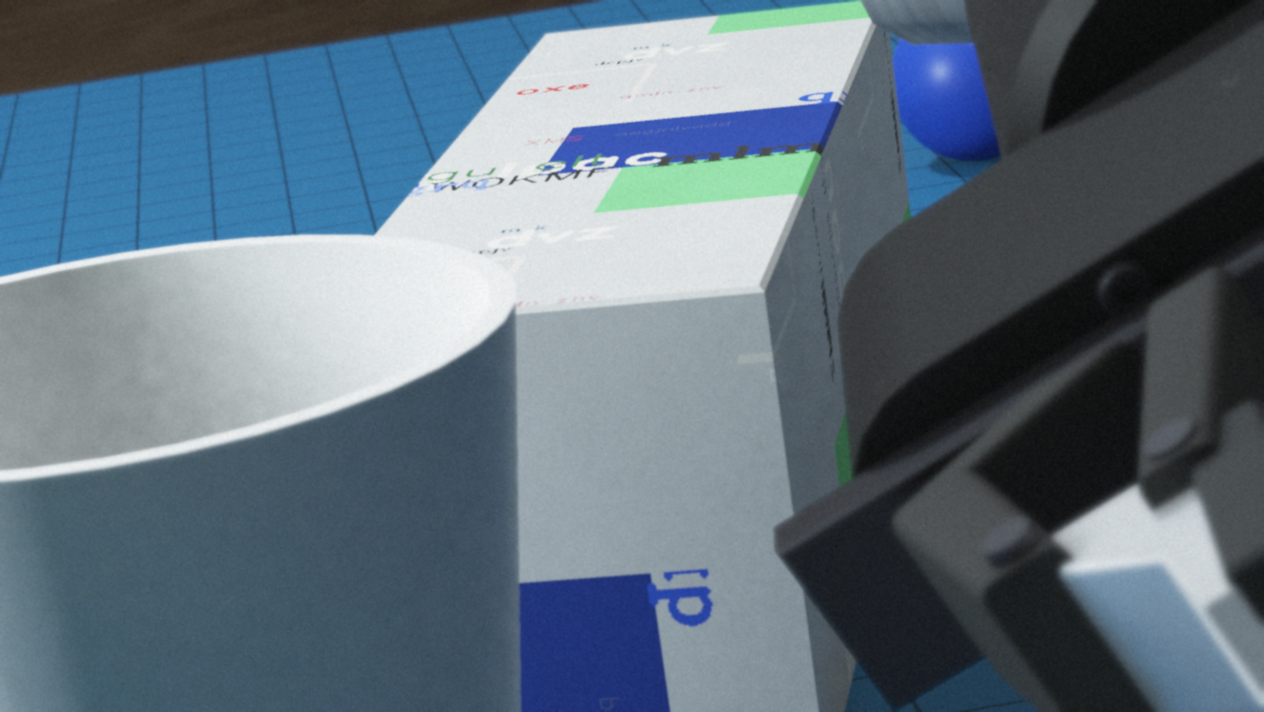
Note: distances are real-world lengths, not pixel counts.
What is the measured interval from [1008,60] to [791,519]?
6.2 cm

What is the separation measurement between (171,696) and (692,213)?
0.19 meters

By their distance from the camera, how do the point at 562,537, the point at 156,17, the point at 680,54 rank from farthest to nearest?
1. the point at 156,17
2. the point at 680,54
3. the point at 562,537

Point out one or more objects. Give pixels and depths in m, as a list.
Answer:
- box [677,339]: 0.478 m

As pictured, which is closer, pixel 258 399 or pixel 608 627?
pixel 258 399

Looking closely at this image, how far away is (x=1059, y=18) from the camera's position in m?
0.33

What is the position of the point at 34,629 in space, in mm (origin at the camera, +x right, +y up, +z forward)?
(-60, -28, 346)

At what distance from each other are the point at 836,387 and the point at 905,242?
211 millimetres

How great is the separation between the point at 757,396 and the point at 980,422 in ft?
0.60

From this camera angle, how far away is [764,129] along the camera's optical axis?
56.8 cm

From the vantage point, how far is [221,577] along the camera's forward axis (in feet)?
1.14

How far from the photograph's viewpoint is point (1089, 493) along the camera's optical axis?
0.965 ft

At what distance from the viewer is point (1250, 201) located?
29.5 cm

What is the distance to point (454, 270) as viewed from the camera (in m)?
0.40

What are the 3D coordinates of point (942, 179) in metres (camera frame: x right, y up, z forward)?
(0.075, 0.043, 0.833)

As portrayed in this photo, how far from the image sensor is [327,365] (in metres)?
0.42

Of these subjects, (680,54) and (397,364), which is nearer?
(397,364)

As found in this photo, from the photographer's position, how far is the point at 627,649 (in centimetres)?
49.3
